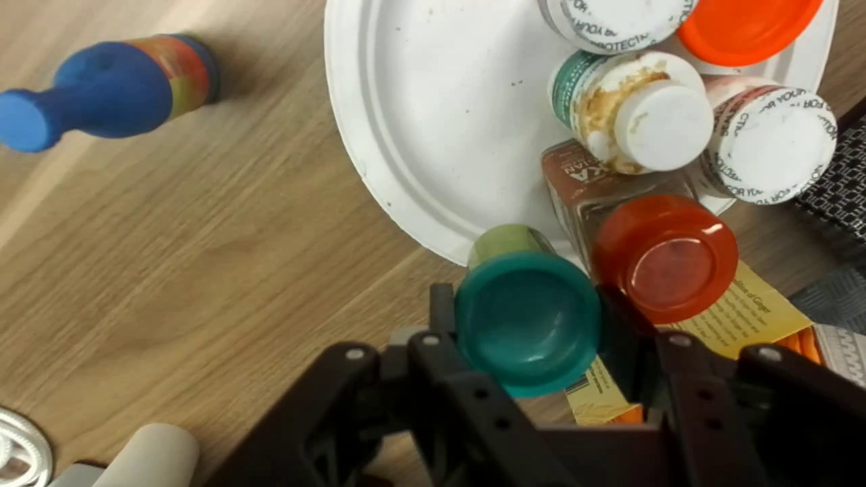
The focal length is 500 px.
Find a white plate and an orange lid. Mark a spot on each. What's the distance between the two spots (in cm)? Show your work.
White plate: at (440, 65), depth ≈ 23.4 cm
Orange lid: at (666, 256), depth ≈ 15.7 cm
Offset across the image ≈ 11.3 cm
Depth offset = 23.4 - 15.7 = 7.7 cm
Total distance = sqrt(offset across the image^2 + depth offset^2) = sqrt(11.3^2 + 7.7^2) = 13.7 cm
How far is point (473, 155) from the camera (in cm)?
25.4
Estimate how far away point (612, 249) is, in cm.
16.3
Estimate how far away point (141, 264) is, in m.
0.282
